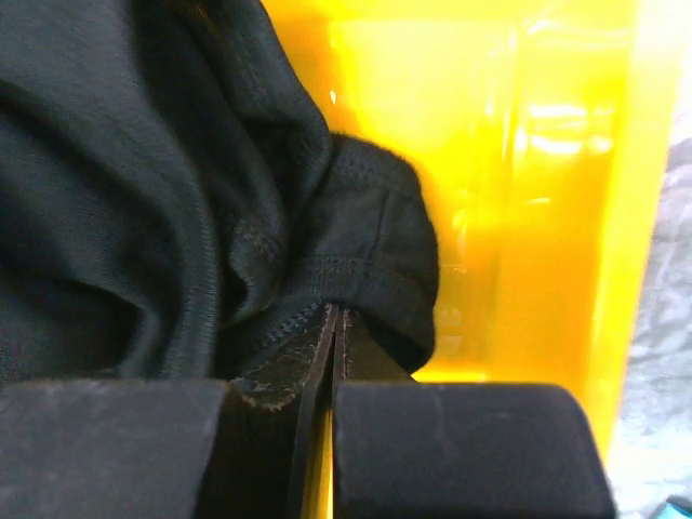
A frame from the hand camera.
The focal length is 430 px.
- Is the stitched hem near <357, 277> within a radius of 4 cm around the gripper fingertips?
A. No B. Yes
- B. Yes
